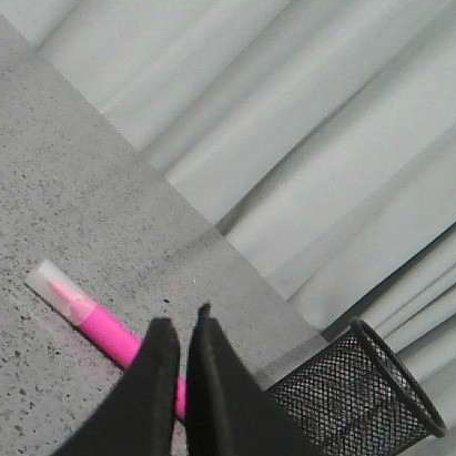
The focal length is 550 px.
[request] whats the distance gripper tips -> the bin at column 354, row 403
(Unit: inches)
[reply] 10.3
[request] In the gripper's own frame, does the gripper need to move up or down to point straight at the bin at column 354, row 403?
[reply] down
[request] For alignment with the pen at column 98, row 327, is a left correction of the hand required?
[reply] yes
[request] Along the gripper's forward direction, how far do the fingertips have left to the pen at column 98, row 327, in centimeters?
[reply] 14.1
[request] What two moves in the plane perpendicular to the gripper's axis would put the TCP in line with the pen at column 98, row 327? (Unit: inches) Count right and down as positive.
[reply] (-1.7, 3.4)
